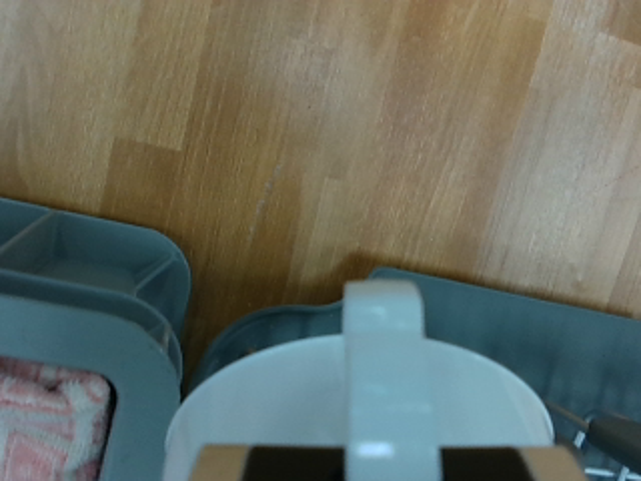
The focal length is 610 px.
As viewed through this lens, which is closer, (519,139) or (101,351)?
(101,351)

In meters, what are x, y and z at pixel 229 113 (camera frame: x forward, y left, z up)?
(0.265, 0.044, 0.055)

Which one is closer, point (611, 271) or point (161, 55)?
point (161, 55)

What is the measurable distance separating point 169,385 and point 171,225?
4.79 inches

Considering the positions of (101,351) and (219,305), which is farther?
(219,305)

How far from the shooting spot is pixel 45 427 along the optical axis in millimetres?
167

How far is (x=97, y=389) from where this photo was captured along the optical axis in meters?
0.15

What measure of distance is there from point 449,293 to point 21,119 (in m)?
0.20

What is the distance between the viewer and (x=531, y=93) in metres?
0.29

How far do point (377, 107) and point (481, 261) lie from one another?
0.09m

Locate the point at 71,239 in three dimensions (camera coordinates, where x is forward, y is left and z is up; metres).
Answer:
(0.250, 0.105, 0.000)

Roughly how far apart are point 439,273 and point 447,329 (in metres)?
0.03

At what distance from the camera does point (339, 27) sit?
26.7 centimetres

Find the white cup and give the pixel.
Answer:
(261, 411)

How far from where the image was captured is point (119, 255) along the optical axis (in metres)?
0.26

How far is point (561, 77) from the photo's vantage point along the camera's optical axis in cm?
29.2

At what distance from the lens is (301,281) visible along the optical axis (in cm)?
28.7

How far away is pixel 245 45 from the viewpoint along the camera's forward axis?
0.26 m
